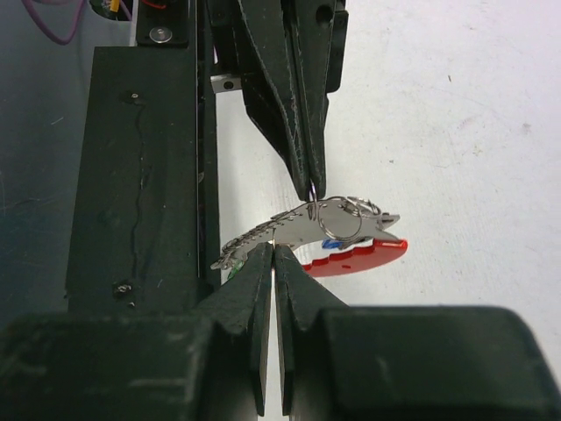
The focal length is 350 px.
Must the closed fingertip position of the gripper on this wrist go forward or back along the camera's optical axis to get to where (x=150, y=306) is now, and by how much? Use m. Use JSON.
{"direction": "forward", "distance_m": 0.201}

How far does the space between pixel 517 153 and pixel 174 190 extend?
1.508 ft

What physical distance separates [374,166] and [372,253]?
256 millimetres

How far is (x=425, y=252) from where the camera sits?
0.40m

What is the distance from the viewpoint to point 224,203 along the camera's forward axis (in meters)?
0.40

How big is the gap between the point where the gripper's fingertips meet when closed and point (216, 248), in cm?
24.3

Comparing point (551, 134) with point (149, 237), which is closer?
point (149, 237)

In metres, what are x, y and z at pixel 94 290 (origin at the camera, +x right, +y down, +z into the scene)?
(-0.188, 0.083, 0.348)

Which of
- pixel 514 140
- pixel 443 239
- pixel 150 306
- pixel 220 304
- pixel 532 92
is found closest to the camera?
pixel 220 304

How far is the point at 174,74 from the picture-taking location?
0.46m

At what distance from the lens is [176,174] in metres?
0.41

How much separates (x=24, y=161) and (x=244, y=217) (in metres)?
0.26

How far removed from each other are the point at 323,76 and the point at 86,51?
440 mm

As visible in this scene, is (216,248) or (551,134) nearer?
(216,248)

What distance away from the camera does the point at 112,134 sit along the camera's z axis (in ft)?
1.36

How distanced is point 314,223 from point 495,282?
33.0cm

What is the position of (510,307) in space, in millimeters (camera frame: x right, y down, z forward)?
(265, 112, 389)

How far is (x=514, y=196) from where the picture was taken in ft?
1.46

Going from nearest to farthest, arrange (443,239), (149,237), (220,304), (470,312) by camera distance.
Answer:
(470,312)
(220,304)
(149,237)
(443,239)

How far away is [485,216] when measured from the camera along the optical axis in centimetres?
43.0

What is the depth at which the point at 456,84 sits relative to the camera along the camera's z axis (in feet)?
1.66

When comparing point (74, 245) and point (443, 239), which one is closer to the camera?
point (74, 245)

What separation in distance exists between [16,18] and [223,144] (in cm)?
34.3

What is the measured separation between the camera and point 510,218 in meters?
0.43

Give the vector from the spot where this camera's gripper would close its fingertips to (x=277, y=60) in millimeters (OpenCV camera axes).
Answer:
(2, -85, 3)

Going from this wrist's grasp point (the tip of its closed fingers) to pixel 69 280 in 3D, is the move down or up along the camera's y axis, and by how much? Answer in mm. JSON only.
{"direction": "down", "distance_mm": 54}

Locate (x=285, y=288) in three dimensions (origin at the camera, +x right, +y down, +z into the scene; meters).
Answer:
(0.002, 0.022, 0.095)
